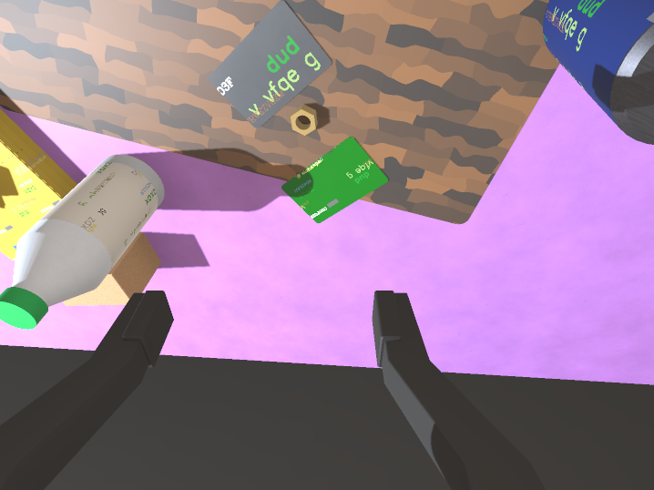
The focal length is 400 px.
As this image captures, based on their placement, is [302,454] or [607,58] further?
[302,454]

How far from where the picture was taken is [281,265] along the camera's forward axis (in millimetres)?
448

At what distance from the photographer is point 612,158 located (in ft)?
1.04

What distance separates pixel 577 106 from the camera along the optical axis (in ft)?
0.97

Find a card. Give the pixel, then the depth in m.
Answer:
[270, 66], 0.305 m

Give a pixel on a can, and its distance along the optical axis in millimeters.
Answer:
(608,56), 179 millimeters

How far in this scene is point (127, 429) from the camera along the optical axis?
25.21 inches

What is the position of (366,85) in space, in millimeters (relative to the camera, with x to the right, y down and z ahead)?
(30, -121, 305)

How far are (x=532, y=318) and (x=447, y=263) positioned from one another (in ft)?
0.42

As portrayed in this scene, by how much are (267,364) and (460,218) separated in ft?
1.52

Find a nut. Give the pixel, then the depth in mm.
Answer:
(301, 126), 329 mm

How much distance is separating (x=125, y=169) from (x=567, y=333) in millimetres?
497

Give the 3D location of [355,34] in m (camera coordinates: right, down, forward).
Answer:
(0.020, -0.148, 0.283)

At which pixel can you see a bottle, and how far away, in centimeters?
(80, 239), 30.1 centimeters

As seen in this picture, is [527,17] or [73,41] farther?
[73,41]

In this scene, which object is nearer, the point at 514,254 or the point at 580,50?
the point at 580,50

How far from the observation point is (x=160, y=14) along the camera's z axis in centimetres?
29.1

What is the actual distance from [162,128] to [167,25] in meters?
0.09

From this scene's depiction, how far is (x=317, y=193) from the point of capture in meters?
0.38

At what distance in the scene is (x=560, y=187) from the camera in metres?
0.34

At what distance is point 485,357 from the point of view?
51.0cm
